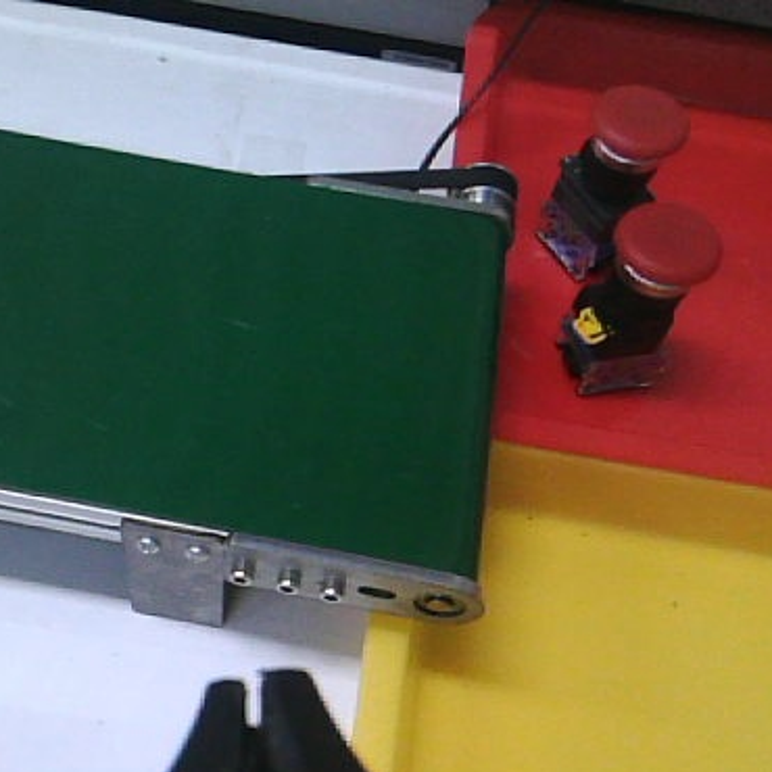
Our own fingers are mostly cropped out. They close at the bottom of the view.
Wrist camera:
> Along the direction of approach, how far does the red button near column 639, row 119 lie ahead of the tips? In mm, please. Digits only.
331
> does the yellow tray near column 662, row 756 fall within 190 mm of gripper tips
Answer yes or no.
No.
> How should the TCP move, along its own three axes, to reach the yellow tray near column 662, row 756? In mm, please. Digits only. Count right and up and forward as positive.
[137, -144, 203]
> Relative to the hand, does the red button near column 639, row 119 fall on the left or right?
right
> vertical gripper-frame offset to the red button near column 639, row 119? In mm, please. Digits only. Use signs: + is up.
60
